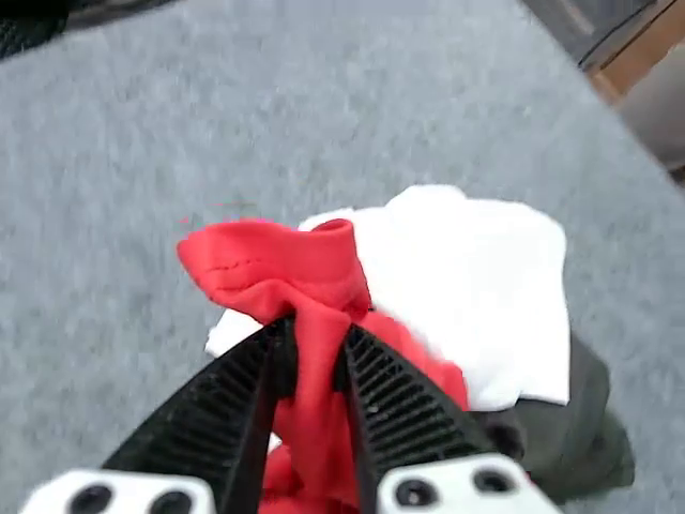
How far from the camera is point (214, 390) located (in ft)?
0.32

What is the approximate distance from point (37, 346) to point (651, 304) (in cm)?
37.8

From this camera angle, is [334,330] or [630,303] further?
[630,303]

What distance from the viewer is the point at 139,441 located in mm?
84

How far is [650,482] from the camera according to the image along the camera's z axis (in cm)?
27.6

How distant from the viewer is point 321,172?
1.159 ft

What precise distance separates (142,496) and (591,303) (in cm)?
30.9

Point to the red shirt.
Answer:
(272,262)

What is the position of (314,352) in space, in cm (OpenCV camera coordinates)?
(-0.4, 2.5, 11.9)

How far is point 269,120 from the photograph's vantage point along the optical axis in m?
0.36

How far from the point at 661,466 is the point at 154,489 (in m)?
0.31

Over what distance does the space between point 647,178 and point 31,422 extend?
0.43 metres

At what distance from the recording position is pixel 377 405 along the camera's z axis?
0.09 m

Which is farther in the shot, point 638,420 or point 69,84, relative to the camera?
point 69,84

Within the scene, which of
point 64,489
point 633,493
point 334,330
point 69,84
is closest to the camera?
point 64,489

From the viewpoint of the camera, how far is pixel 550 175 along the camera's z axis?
13.92 inches

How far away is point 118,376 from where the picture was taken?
0.29 m

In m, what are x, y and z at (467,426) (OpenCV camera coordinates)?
(0.025, 0.032, 0.088)
